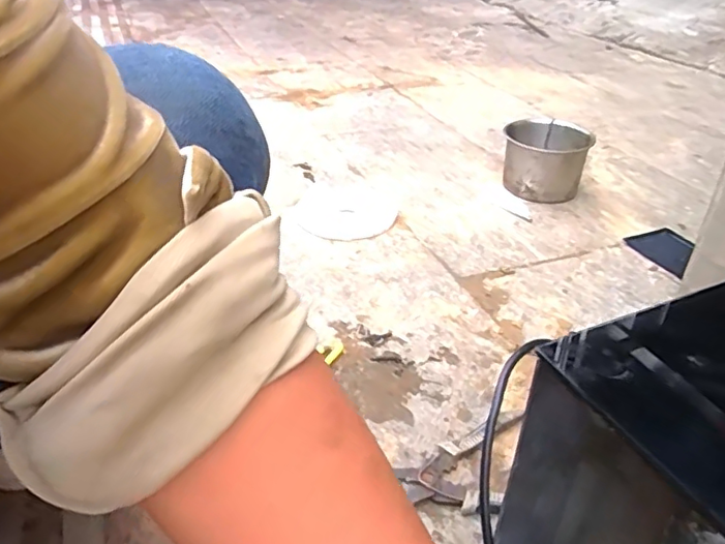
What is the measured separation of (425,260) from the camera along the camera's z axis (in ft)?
2.93

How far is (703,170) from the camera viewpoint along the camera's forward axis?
4.156 feet

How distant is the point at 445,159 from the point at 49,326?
43.23 inches

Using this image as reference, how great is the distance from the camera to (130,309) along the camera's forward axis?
0.18m

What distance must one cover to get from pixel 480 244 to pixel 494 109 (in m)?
0.73

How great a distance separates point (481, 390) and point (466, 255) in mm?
293

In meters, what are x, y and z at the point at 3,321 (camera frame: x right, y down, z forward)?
(-0.112, 0.015, 0.192)

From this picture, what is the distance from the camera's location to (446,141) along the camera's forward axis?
1.30m

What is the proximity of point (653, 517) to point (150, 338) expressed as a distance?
12.11 inches

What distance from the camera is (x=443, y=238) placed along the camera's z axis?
95.6cm

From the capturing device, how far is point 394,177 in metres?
1.15

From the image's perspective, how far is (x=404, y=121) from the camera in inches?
55.57

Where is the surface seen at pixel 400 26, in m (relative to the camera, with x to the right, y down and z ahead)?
(0.152, -0.967, 2.332)

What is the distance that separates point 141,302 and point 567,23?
9.315 feet

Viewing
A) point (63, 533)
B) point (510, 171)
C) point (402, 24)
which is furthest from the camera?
point (402, 24)

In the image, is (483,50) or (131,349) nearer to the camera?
(131,349)

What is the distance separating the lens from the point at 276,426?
203mm

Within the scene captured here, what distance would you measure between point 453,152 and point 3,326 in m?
1.13

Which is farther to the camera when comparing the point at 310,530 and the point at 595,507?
the point at 595,507

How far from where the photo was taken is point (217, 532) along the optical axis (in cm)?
20.6

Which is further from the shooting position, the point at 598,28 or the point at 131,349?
the point at 598,28

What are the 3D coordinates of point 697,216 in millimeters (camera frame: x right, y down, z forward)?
(624, -103, 1088)

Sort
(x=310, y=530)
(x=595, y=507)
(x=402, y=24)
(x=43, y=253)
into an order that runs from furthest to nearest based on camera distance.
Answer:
(x=402, y=24) > (x=595, y=507) > (x=310, y=530) > (x=43, y=253)
